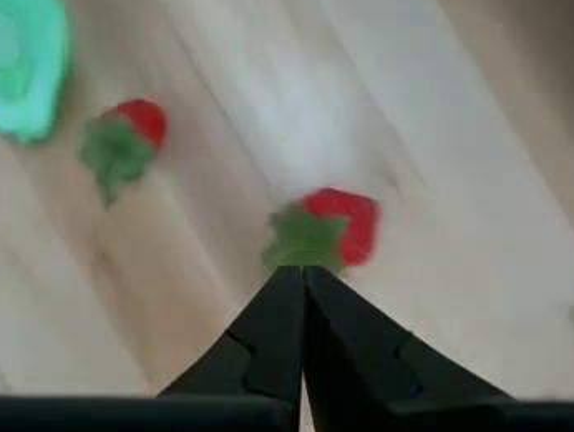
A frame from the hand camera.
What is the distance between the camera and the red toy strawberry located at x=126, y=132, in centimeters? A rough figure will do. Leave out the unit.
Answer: 19
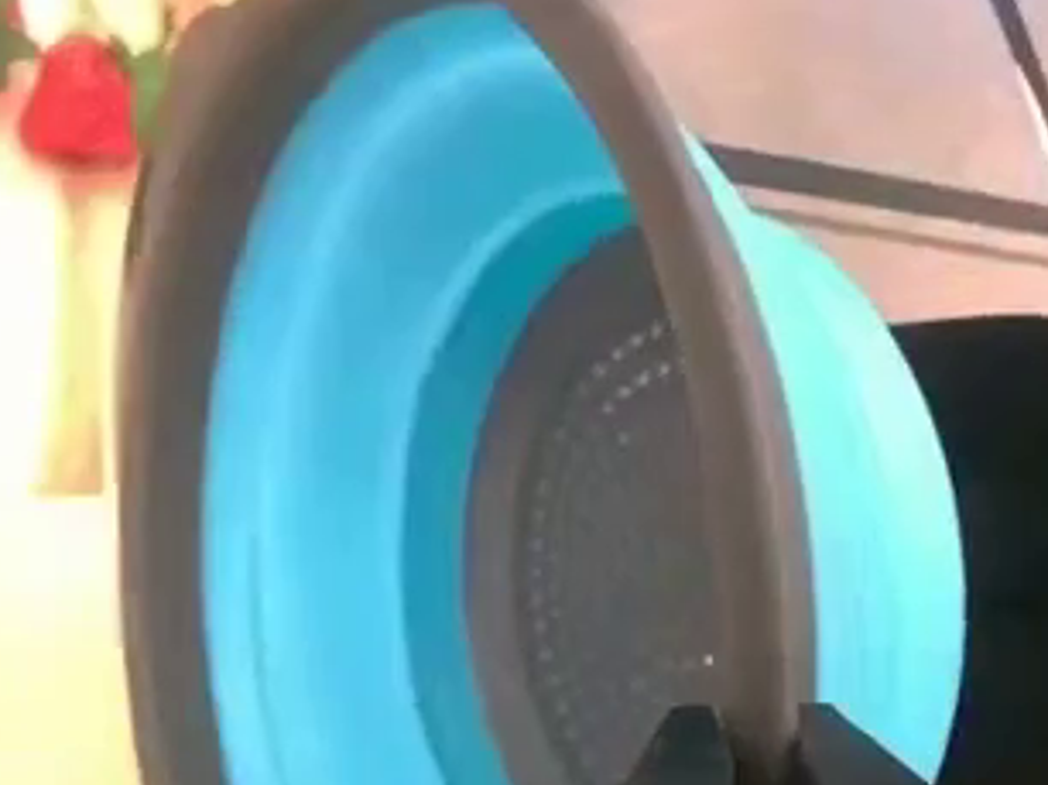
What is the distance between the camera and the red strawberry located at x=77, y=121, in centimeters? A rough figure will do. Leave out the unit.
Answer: 29
